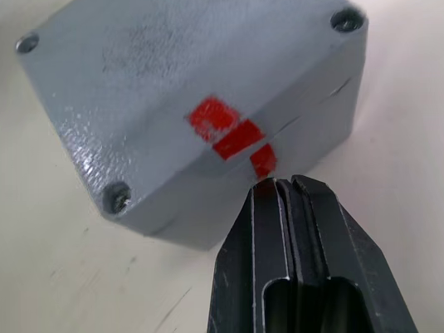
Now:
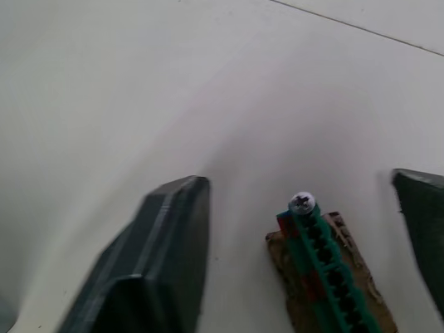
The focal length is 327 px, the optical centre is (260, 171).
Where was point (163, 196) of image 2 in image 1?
on the gripper
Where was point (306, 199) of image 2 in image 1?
moved
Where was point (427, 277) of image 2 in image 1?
on the gripper
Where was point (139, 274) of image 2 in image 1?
on the gripper
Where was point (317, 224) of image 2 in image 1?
moved
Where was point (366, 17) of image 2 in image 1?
out of view
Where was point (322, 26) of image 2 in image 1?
out of view
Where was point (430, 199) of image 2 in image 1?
on the gripper
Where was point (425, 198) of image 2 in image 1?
on the gripper
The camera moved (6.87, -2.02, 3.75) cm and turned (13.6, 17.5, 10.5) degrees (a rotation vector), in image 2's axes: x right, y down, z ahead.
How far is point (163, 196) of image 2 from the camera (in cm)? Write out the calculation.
Match in image 1: it moves with the camera, so can't triangulate
Depth ≈ 7.3 cm
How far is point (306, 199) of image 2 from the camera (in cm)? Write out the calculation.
Match in image 1: it moved, so can't triangulate
Depth ≈ 9.1 cm
